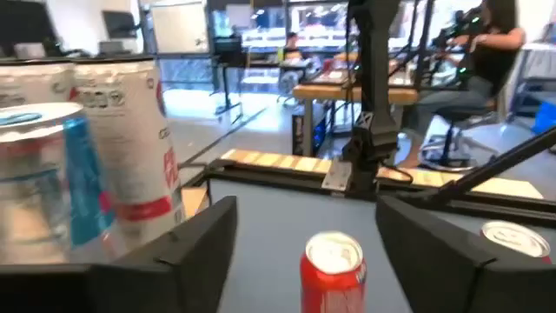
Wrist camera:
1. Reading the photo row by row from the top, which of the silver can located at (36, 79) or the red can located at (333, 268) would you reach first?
the silver can
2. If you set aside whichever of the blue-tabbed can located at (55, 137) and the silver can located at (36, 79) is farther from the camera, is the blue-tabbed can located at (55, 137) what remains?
yes
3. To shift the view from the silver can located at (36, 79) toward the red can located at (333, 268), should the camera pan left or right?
right
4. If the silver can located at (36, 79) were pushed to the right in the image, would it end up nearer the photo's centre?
yes
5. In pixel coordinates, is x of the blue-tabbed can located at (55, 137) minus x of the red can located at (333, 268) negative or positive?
negative
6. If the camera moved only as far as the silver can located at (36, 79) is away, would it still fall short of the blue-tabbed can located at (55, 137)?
no
